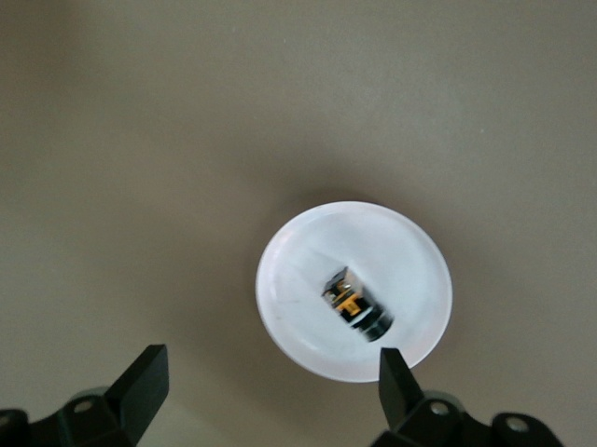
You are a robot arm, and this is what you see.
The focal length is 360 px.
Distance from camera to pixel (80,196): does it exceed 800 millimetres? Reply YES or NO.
NO
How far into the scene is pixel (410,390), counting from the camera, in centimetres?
About 11.5 centimetres
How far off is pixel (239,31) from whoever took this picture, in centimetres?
About 32.6 centimetres
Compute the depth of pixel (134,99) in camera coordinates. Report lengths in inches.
About 14.1 inches
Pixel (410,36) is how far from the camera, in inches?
About 11.8 inches
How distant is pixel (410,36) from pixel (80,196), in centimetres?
About 37.0 centimetres
